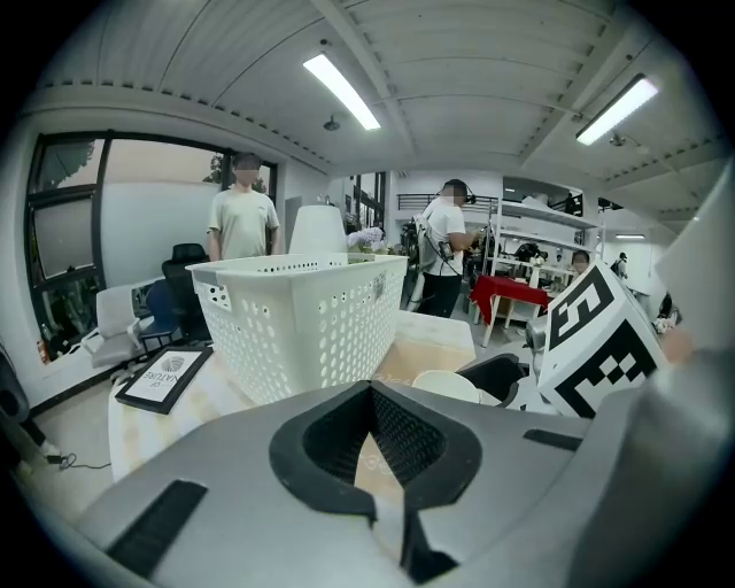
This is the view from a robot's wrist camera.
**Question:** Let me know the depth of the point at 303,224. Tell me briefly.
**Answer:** The point at 303,224 appears at a camera distance of 0.51 m.

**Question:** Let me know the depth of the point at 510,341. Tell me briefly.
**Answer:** The point at 510,341 appears at a camera distance of 1.88 m.

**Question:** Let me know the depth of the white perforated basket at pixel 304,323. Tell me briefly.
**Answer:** The white perforated basket at pixel 304,323 appears at a camera distance of 0.12 m.

